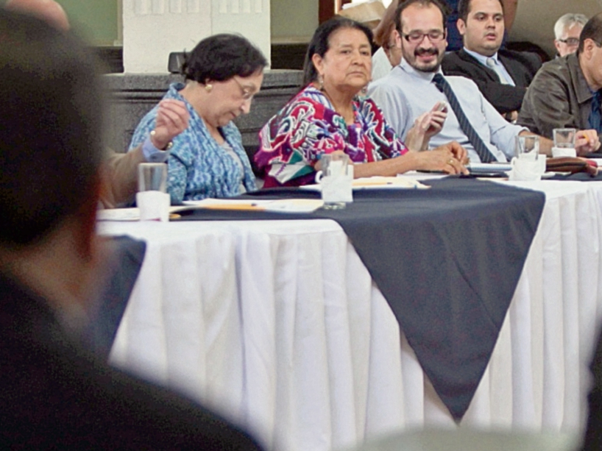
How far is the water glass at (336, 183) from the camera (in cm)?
552.7
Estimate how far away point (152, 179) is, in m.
4.76
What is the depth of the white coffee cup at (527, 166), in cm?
702.0
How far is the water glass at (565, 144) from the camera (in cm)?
788.2
